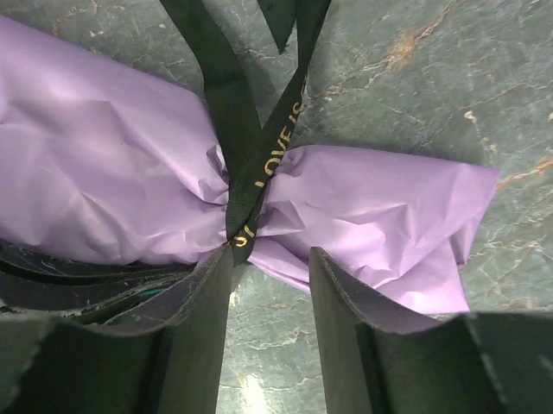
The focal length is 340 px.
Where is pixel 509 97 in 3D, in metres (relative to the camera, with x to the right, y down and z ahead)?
(0.139, -0.065, 0.197)

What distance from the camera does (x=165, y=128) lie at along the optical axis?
17.3cm

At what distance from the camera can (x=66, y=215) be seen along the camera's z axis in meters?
0.174

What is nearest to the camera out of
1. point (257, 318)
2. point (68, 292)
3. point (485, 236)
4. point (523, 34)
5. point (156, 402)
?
point (156, 402)

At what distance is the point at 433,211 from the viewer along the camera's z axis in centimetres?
17.7

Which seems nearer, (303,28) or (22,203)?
(22,203)

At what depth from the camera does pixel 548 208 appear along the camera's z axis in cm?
20.9

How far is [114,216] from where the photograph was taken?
177 mm

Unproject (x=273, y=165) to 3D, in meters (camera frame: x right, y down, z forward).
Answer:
(-0.001, -0.022, 0.170)

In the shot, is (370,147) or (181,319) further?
(370,147)

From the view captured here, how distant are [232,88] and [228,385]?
225 millimetres

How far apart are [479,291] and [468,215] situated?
76 mm

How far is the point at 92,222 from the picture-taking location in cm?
17.8

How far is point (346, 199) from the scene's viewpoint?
167 mm

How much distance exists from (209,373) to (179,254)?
0.344ft

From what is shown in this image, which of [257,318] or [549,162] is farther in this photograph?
[257,318]

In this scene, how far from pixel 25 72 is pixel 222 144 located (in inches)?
3.84

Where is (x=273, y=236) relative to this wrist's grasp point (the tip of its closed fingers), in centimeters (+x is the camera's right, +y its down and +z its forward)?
(0.1, -0.5, 3.8)

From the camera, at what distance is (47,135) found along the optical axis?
170 millimetres

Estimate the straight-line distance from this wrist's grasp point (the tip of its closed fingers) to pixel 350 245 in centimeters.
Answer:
6.7

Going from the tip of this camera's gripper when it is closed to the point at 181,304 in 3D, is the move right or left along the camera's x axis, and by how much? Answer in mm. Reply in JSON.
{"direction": "left", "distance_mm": 22}

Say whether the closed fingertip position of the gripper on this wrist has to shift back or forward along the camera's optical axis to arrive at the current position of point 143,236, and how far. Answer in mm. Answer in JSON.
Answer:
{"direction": "forward", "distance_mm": 31}

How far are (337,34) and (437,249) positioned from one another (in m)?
0.140

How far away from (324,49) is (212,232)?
128 millimetres

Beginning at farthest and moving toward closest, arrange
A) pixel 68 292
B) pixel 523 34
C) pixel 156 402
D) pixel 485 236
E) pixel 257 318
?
pixel 257 318 → pixel 485 236 → pixel 523 34 → pixel 68 292 → pixel 156 402

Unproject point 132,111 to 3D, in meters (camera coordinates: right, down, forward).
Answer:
(-0.071, -0.048, 0.168)

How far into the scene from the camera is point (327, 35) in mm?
201
